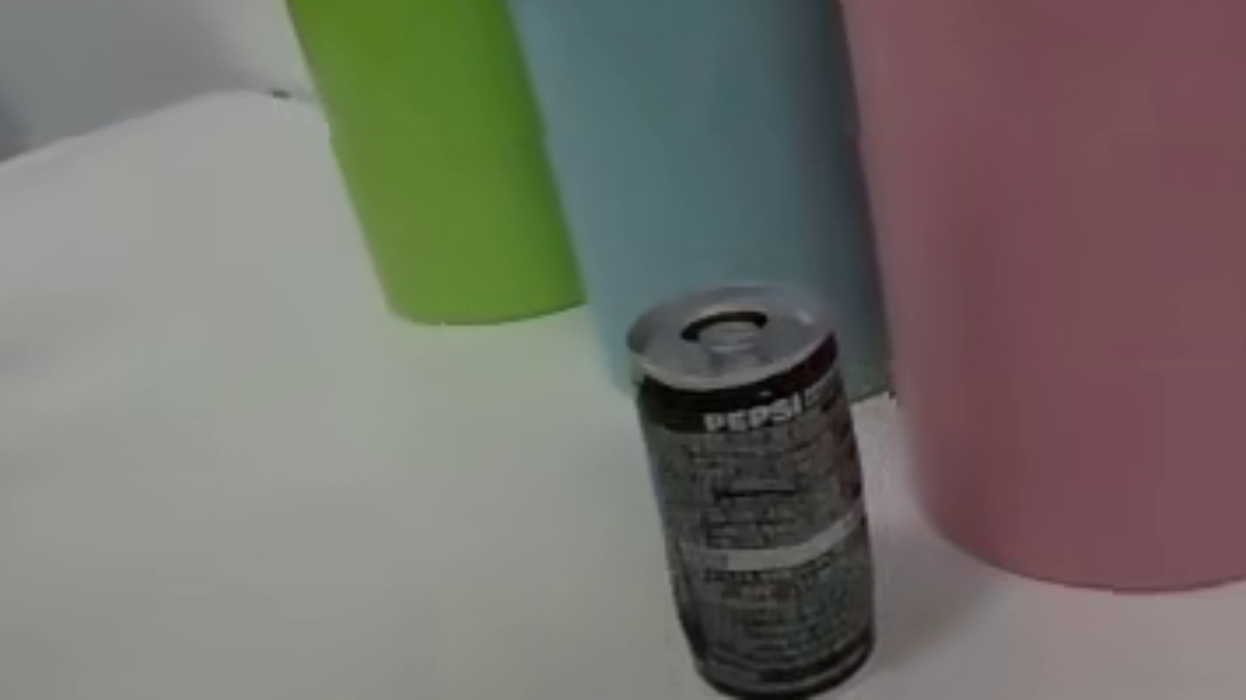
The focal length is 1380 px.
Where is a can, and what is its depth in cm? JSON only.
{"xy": [757, 491], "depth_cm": 33.9}
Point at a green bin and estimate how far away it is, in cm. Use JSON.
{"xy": [414, 33], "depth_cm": 54.8}
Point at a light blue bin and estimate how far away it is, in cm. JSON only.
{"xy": [677, 33], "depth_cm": 43.6}
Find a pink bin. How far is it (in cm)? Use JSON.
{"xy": [1149, 134], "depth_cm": 32.8}
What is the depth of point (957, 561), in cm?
42.0
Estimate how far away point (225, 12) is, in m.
1.01
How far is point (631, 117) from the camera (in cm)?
45.7
